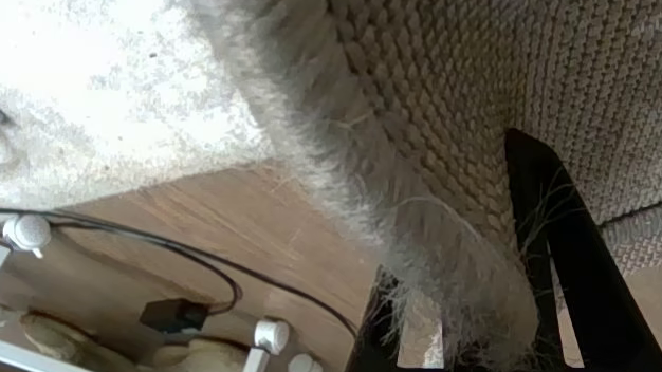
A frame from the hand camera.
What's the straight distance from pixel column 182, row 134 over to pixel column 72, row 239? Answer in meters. Looks like 0.473 m.
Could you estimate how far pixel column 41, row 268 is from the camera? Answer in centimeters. 118.8 cm or so.
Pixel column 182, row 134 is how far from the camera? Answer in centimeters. 60.4 cm from the camera.
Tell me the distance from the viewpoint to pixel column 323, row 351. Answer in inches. Its depth is about 44.5 in.
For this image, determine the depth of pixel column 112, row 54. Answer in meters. Depth: 0.527 m.
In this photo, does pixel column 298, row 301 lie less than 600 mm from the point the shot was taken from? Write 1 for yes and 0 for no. 0
